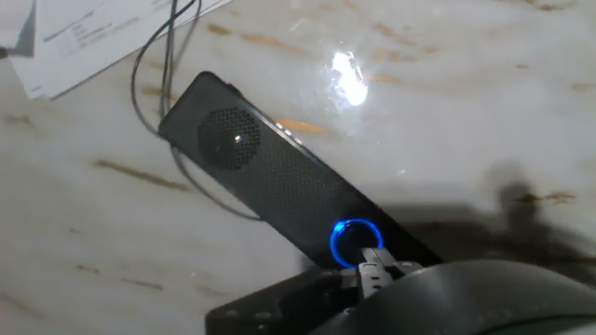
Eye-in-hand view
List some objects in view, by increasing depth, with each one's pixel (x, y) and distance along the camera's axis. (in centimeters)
1. black speaker: [258, 160], 28.5 cm
2. white paper sheet: [116, 29], 35.4 cm

